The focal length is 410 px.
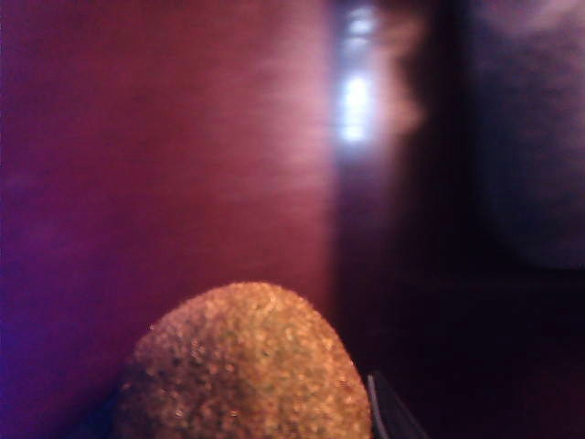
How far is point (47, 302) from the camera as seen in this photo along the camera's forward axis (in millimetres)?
116

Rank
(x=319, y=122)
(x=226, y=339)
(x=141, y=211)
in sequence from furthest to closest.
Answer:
(x=319, y=122)
(x=141, y=211)
(x=226, y=339)

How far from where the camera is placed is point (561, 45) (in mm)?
132

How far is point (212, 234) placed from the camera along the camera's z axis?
0.13m

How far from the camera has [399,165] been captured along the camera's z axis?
0.16m

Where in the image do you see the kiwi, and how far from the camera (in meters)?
(243, 366), 0.076 meters

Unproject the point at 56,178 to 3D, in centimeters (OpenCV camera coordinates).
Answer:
(-7.1, -1.2, 12.4)

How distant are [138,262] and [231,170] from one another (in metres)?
0.04

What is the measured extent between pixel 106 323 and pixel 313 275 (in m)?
0.06

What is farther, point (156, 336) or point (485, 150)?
point (485, 150)

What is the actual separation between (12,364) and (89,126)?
0.232 ft

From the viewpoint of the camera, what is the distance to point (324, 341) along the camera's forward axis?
0.282 feet

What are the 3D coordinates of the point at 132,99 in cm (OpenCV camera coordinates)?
(-5.4, -3.9, 13.5)

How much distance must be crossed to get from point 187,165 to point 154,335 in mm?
66

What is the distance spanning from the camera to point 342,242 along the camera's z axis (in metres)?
0.14

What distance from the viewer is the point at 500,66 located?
0.16m

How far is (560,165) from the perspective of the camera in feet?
0.42

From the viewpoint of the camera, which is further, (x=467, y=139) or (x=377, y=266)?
(x=467, y=139)
